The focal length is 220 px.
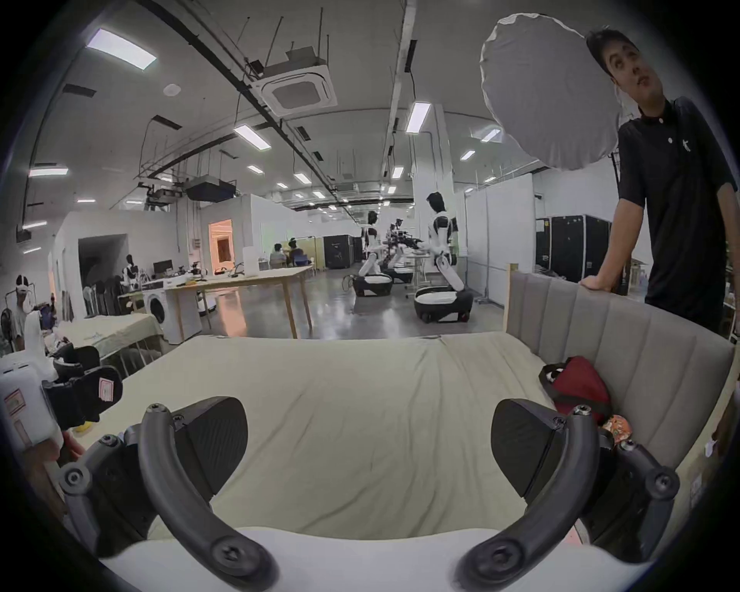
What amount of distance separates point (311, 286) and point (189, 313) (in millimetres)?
3421

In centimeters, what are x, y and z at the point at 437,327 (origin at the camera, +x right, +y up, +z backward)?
(77.2, -35.2, -242.5)

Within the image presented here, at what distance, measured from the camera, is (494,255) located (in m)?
2.866

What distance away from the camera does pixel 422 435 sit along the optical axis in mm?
494

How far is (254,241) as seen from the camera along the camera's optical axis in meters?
6.427

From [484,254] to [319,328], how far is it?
2728 millimetres

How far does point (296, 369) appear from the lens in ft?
2.843

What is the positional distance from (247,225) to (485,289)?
695.8cm

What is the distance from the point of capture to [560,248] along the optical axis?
9.550 feet

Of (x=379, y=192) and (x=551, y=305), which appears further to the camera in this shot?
(x=379, y=192)

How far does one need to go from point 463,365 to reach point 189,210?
883.4 cm

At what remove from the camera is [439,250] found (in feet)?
7.541

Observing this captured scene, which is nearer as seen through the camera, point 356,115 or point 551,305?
point 551,305

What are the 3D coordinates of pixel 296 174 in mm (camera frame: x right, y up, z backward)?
(-2495, 4124, -6424)

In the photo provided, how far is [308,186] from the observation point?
304.68 inches

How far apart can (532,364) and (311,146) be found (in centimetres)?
901.9

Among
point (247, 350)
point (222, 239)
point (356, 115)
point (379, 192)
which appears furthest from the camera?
point (379, 192)

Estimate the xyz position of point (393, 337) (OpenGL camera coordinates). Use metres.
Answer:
(0.249, -0.434, -2.278)

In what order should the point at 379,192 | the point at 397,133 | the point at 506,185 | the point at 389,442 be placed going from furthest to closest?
the point at 379,192, the point at 397,133, the point at 506,185, the point at 389,442

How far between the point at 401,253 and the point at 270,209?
216.43 inches

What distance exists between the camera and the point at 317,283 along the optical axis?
5.974 meters

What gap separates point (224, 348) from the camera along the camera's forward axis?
1.058 meters

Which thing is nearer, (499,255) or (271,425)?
(271,425)
